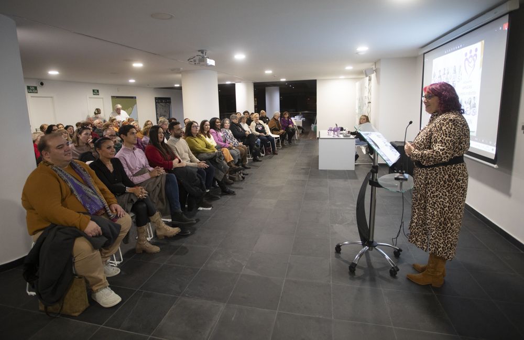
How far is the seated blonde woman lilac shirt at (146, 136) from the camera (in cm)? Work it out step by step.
Opposite edges: (148, 124), (144, 145)
Physical span: about 39.2 cm
Span in pixels = sqrt((148 - 144)^2 + (145 - 124)^2) = 21 px
Focal length: about 300 px
Depth = focal length * physical span / span in pixels = 300 * 39.2 / 21 = 560.0 cm
